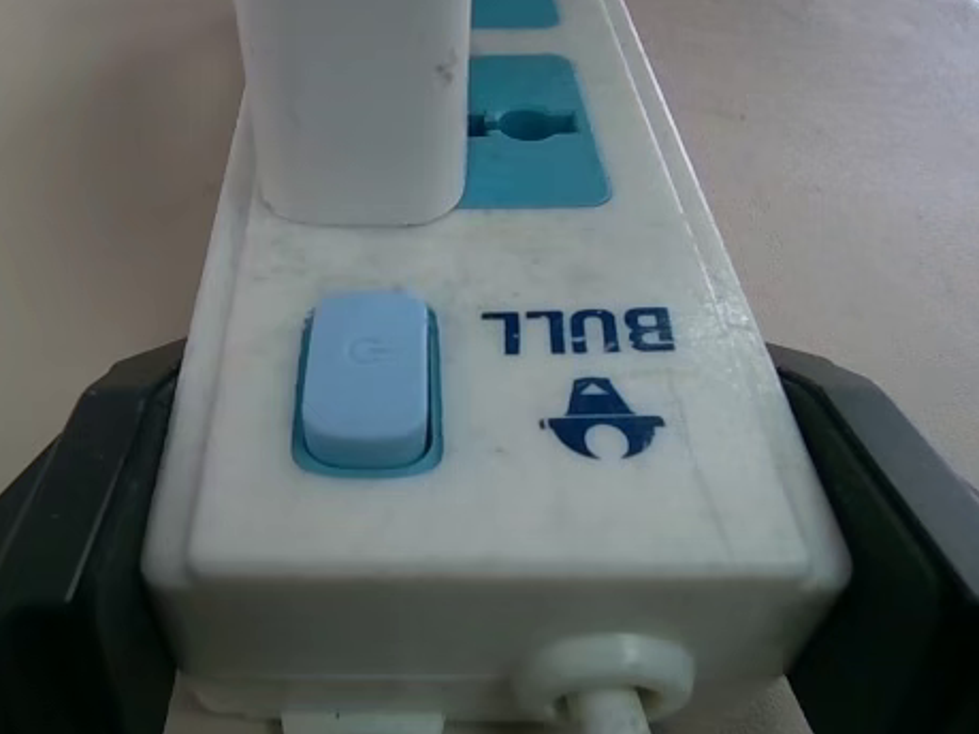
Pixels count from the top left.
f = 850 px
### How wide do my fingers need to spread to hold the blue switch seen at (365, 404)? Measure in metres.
0.011 metres

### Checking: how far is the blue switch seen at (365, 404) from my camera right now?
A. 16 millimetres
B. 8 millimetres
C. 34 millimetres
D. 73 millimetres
D

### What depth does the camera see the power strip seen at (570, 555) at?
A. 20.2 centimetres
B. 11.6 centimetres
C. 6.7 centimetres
C

